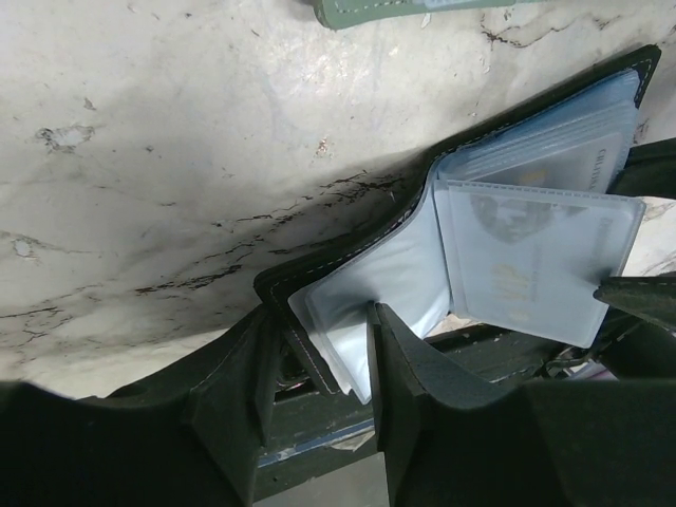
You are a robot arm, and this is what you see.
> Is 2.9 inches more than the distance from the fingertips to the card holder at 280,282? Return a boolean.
true
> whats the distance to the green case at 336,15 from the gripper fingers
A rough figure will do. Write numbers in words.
four inches
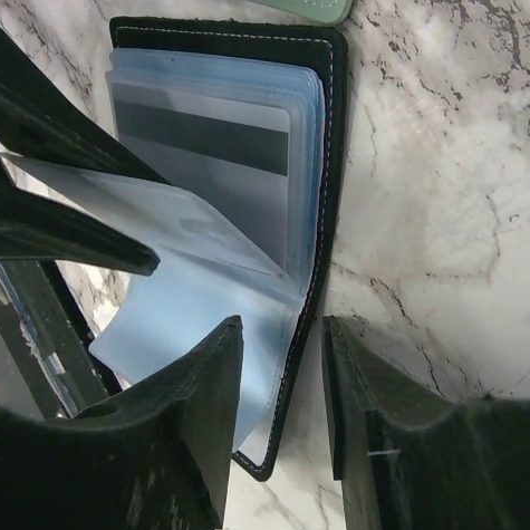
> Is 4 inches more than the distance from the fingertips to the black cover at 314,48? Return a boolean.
true
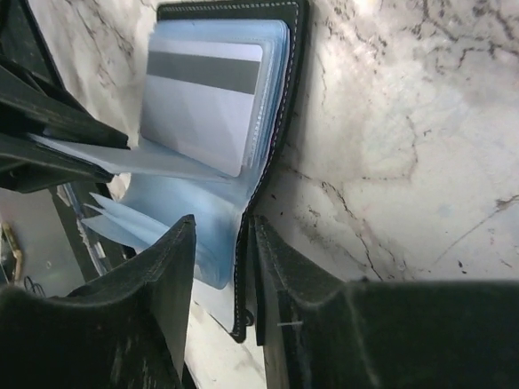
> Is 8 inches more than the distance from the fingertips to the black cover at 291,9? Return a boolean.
true
